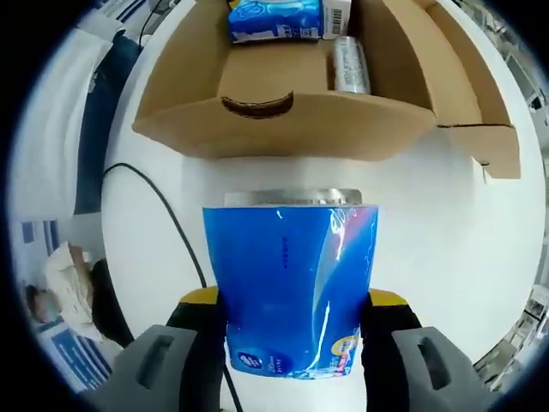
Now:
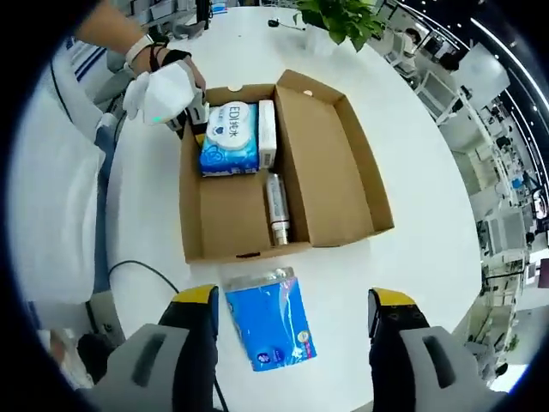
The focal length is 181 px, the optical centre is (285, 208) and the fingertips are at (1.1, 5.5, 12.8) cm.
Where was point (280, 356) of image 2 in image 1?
[281, 367]
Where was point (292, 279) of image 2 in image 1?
[362, 208]
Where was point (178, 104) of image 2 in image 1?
out of view
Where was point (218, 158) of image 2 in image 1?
[256, 11]
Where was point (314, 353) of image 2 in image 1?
[348, 371]
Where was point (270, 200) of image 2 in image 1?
[337, 65]
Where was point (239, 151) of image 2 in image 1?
[291, 3]
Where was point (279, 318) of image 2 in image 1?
[307, 301]
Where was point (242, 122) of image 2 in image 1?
out of view
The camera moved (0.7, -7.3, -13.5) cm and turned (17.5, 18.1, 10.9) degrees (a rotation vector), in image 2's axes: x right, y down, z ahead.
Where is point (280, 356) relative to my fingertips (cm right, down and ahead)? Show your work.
Match in image 1: (281, 367)
Lens distortion: significant, but it mostly cancels in the depth
With the camera's turn undone = (281, 367) rotated by (-17.5, -18.1, -10.9) degrees = (260, 520)
Parallax in y = 520 - 356 = 164 px
Pixels from centre = 520 - 208 = 312 px
Depth = (focal length · move down - pixels from centre · move ahead) / parallax = (181 · (-7.3) - 312 · (-13.5)) / 164 = (-1321.3 - (-4212)) / 164 = 2890.7 / 164 = 17.6 cm
Right of the camera ≈ -0.8 cm
Down from the camera ≈ 19.3 cm
Offset = (right, down, depth) - fingertips = (-0.8, 19.3, 17.6) - (1.1, 5.5, 12.8) = (-1.9, 13.8, 4.8) cm
Between the fingers? no
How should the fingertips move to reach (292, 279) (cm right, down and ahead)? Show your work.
Match in image 1: (362, 208)
Lens distortion: too large to triangulate
Depth by eye ≈ 22.4 cm
Right of the camera ≈ 0.9 cm
Down from the camera ≈ 9.3 cm
Offset = (right, down, depth) - fingertips = (0.9, 9.3, 22.4) - (1.1, 5.5, 12.8) = (-0.2, 3.8, 9.6) cm
Between the fingers? no
